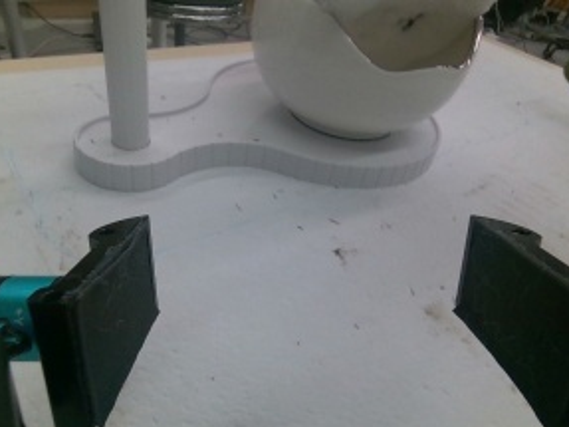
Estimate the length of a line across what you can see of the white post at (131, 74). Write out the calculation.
True span ≈ 1.8 cm
Endpoints: (107, 75), (145, 74)
Span in pixels = √((145 − 107)² + (75 − 74)²) = 38 px
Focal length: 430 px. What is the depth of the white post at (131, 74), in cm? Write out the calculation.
Depth = focal length × true span ÷ span in pixels = 430 × 1.8 ÷ 38 = 20.4 cm
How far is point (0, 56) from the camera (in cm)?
152.7
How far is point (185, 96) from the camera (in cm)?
28.4
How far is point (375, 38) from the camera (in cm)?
26.0
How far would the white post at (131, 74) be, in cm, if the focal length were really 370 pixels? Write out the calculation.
Depth = focal length × true span ÷ span in pixels = 370 × 1.8 ÷ 38 = 17.5 cm
